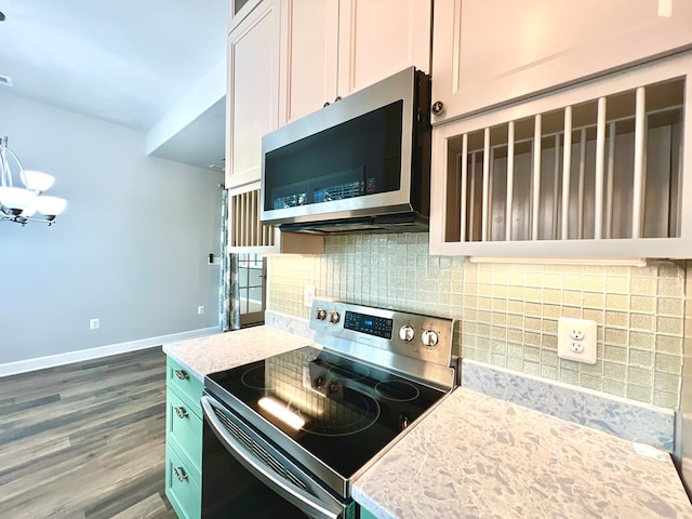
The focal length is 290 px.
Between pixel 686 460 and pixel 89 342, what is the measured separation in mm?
4676

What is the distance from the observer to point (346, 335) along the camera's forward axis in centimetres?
130

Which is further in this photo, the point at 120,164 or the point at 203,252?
the point at 203,252

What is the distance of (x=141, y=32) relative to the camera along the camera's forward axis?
206cm

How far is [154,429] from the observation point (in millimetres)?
2152

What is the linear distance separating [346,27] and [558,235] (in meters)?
0.97

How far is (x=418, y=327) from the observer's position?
3.53 feet

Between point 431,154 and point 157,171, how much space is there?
13.8ft

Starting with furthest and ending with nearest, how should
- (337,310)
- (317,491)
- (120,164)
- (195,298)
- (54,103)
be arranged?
(195,298) > (120,164) > (54,103) > (337,310) > (317,491)

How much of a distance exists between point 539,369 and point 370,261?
72 cm

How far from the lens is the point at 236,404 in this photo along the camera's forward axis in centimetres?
91

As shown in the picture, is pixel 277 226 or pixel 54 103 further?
pixel 54 103

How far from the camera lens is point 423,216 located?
840mm

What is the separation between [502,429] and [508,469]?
0.16 m

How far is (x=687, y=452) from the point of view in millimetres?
616

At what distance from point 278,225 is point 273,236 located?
0.16m

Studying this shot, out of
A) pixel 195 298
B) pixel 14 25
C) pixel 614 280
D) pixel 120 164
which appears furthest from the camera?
pixel 195 298

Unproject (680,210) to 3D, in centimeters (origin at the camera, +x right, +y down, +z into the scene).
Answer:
(59, -9, 52)

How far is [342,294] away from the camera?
4.70 ft

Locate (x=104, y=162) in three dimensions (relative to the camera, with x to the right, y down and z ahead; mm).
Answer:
(-2845, -1139, 3469)

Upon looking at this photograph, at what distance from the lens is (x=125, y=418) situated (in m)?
2.28

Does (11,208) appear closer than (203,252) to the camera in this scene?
Yes

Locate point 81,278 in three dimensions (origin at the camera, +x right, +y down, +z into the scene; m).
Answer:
(-3.01, 0.22, 3.36)
